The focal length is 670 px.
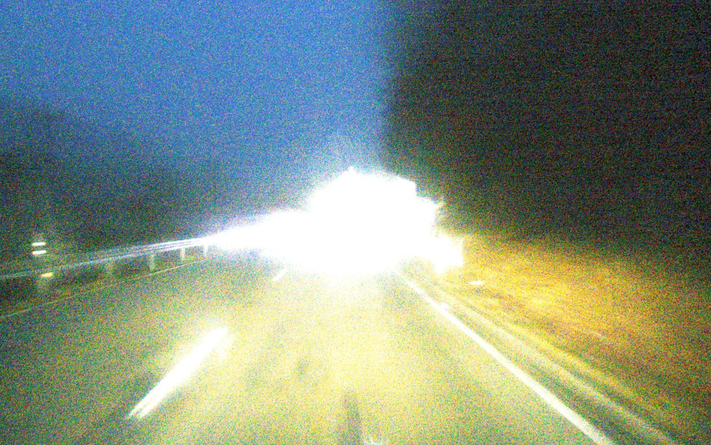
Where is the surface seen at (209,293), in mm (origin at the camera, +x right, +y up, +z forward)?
(-3007, -1392, 13849)

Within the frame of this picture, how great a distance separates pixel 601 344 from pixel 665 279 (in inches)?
69.1

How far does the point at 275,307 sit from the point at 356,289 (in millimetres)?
3241

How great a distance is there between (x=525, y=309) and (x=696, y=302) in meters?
3.03

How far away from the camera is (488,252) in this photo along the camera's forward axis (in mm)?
18007

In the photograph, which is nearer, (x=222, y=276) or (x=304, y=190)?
(x=222, y=276)

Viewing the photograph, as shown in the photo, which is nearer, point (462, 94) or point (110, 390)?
point (110, 390)

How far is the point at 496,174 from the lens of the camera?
2165 centimetres

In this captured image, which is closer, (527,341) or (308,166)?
(527,341)

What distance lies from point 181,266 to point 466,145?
11216mm

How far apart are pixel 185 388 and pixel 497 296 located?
7.26 m

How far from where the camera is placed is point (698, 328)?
7.04 meters

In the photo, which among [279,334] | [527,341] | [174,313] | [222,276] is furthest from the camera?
[222,276]

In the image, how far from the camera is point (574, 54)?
16.5m

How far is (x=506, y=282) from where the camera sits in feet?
44.5

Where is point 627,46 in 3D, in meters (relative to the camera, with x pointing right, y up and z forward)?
(5.76, 3.55, 14.27)

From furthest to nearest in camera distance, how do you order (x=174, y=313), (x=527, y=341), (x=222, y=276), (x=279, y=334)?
(x=222, y=276), (x=174, y=313), (x=279, y=334), (x=527, y=341)

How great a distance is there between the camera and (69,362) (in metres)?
6.98

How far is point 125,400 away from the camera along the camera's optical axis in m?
5.60

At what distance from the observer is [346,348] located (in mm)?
7899

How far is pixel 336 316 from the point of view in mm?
10385

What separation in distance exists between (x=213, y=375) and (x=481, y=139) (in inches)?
835

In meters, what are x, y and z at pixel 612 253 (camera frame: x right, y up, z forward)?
(4.31, -0.49, 11.28)
